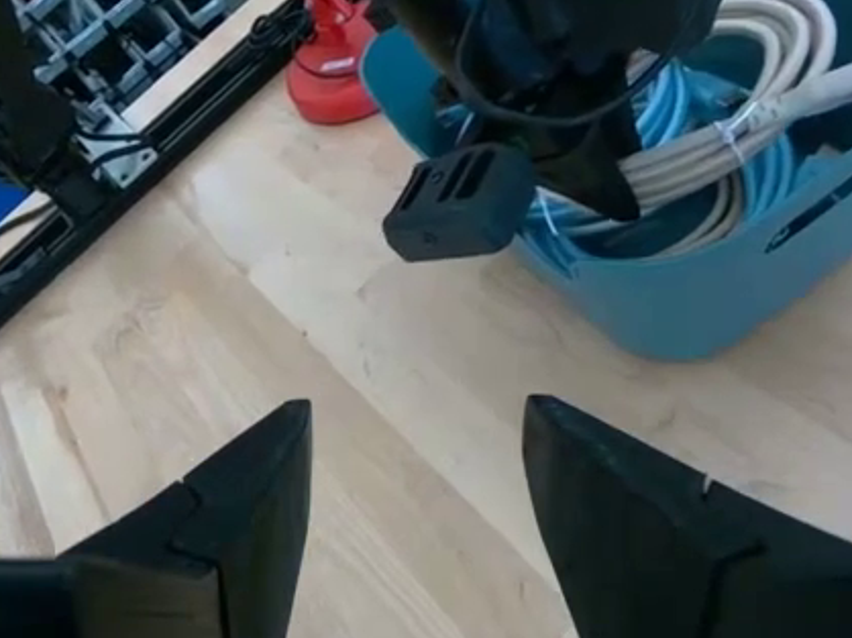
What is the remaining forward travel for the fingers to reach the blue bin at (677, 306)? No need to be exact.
approx. 7 inches
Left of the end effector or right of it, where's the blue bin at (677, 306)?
right
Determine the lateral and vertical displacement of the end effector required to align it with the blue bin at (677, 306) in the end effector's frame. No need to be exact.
5 inches right and 2 inches down
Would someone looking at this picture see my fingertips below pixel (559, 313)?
yes
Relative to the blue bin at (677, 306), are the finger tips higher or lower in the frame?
lower
